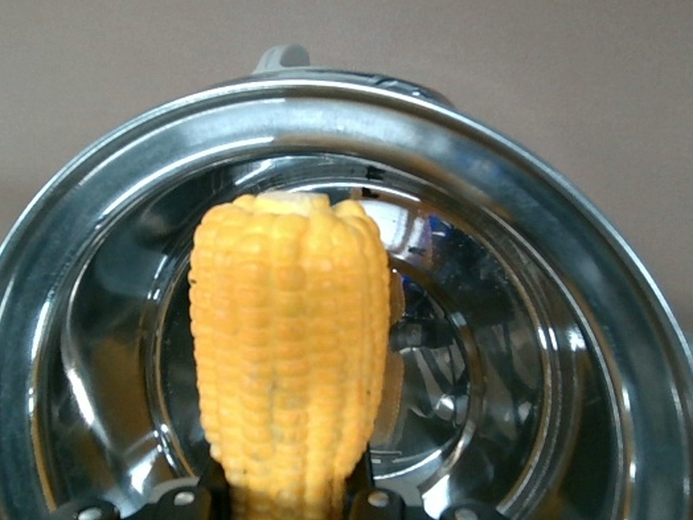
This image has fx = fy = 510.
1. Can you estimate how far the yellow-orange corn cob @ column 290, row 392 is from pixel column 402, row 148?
approx 7.4 centimeters
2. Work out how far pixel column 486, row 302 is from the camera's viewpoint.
19.1 centimeters or so.
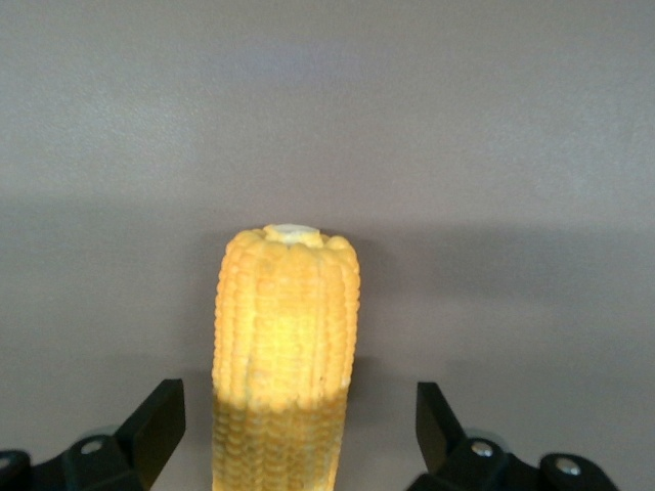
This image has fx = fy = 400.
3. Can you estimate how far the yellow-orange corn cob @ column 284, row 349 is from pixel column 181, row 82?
approx 10.8 centimeters
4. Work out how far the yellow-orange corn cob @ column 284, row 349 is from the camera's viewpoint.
12.3 centimeters or so.
